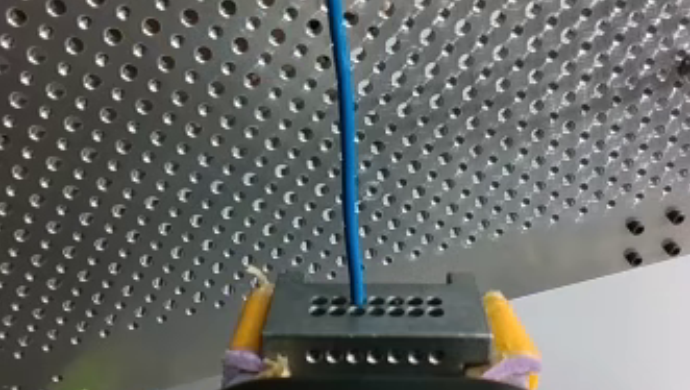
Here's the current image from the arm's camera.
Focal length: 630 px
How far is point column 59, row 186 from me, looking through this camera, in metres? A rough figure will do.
0.37 metres
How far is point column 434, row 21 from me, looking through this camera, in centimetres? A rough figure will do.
35 centimetres
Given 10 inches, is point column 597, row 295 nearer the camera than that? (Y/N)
N
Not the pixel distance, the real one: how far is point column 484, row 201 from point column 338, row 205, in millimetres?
99 millimetres
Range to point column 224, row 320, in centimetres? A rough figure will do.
44 centimetres
